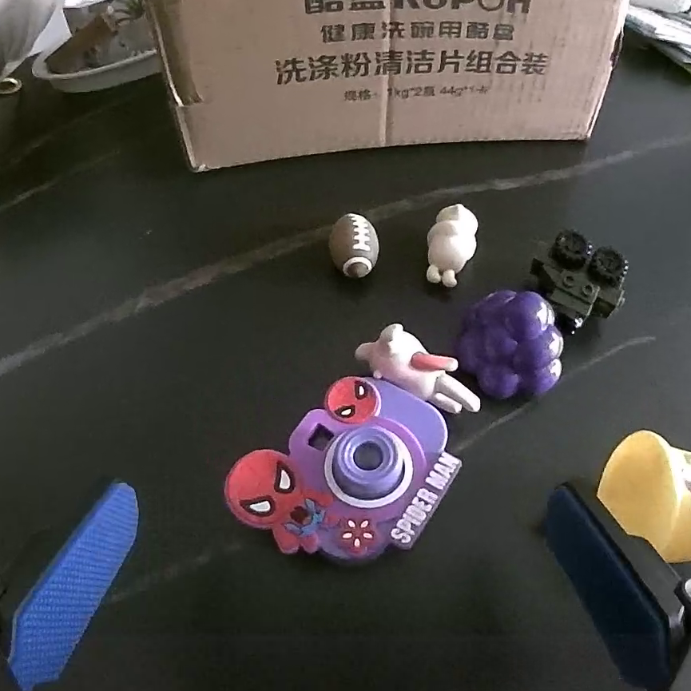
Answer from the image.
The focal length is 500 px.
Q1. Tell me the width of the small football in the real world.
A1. 2.0cm

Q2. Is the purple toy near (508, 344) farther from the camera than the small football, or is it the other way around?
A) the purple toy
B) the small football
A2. B) the small football

